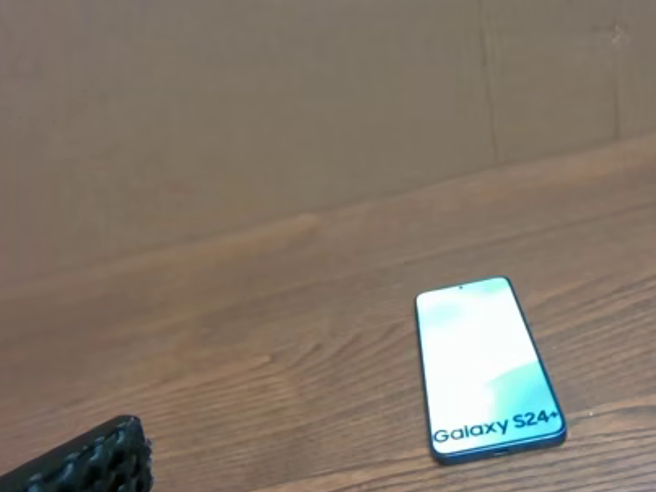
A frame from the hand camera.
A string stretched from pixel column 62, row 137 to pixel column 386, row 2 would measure 0.377 metres.
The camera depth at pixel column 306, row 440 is 0.329 metres.
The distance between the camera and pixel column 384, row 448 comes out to 0.305 metres.
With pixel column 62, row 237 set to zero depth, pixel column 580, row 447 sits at -0.406 metres.
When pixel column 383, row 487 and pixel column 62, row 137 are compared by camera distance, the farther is pixel column 62, row 137.
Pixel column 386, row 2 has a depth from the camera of 0.544 metres.
